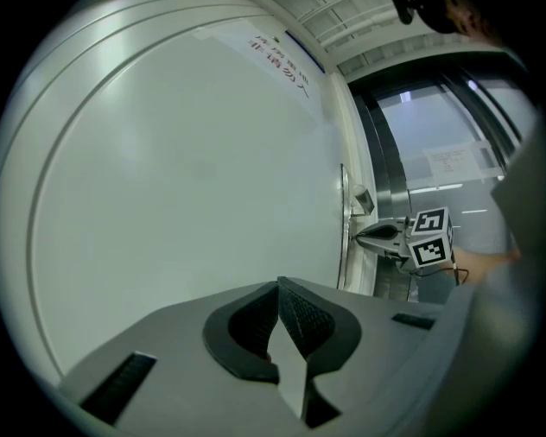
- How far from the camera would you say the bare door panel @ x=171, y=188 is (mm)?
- About 82 mm
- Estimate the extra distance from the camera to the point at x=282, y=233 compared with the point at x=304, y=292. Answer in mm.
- About 73 mm
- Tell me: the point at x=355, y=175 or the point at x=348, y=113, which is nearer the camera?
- The point at x=355, y=175
